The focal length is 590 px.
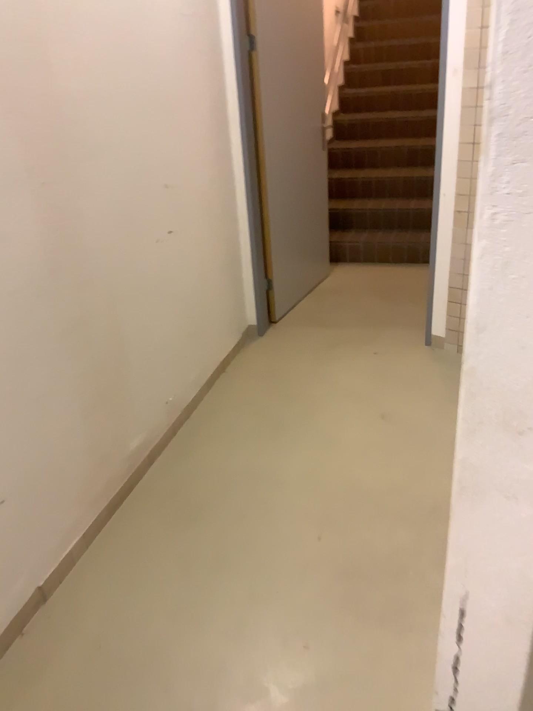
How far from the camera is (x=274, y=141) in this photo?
3.34 metres

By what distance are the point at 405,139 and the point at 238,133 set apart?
206cm

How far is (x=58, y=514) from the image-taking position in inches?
72.1

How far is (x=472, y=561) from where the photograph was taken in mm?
778

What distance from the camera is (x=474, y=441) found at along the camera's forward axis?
2.29ft

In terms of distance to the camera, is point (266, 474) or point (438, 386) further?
point (438, 386)

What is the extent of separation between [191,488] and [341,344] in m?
1.33

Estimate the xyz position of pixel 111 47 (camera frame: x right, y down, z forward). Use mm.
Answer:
(-502, -978, 1935)

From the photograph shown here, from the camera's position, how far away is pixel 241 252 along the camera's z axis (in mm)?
3260

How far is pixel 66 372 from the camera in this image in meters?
1.83

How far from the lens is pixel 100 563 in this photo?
1.90m

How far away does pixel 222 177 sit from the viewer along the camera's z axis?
297 centimetres

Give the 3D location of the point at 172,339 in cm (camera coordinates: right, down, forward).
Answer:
(-40, -4, 254)

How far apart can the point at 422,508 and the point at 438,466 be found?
0.26 m

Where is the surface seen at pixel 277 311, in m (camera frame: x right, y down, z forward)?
(0.08, -0.22, 3.63)

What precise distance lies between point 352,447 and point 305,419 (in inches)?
11.2

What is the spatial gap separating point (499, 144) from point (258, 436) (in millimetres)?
2023

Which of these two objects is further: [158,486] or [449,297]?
[449,297]

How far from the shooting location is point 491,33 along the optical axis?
55 cm

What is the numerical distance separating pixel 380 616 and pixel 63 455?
1.04 meters

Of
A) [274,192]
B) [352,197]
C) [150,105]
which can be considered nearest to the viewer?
[150,105]

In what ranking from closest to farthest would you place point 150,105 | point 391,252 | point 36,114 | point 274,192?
point 36,114, point 150,105, point 274,192, point 391,252

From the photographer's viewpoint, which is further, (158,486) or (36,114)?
(158,486)
